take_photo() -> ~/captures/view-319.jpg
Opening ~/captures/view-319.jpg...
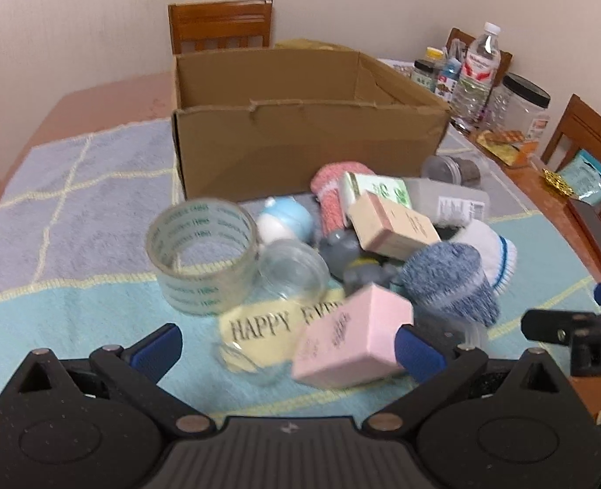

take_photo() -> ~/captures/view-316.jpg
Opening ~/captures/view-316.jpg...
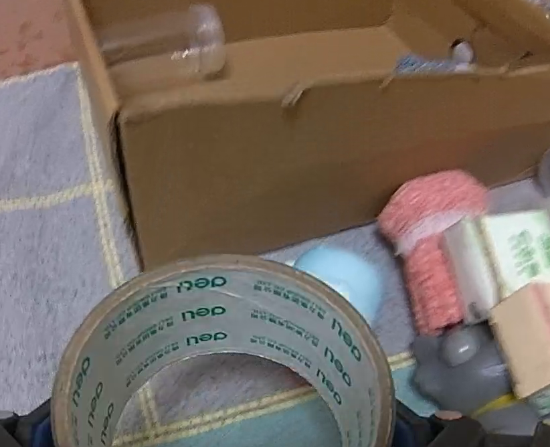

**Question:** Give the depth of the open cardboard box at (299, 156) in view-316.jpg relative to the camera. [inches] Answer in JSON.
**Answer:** {"estimate_in": 8.0}

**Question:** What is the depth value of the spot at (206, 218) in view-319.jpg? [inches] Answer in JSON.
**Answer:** {"estimate_in": 10.4}

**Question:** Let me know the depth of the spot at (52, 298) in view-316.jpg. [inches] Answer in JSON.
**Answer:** {"estimate_in": 8.9}

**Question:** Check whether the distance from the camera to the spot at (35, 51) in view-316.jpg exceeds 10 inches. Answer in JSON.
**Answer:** {"estimate": true}

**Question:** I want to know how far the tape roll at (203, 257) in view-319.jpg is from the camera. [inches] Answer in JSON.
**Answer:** {"estimate_in": 10.6}

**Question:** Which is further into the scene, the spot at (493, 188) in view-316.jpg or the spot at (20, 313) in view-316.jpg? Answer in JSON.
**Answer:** {"estimate": "spot at (493, 188) in view-316.jpg"}

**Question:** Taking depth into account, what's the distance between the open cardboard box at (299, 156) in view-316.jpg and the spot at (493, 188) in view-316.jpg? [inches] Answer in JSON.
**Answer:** {"estimate_in": 6.9}

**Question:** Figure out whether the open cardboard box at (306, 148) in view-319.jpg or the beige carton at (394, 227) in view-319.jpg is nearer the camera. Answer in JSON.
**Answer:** {"estimate": "beige carton"}

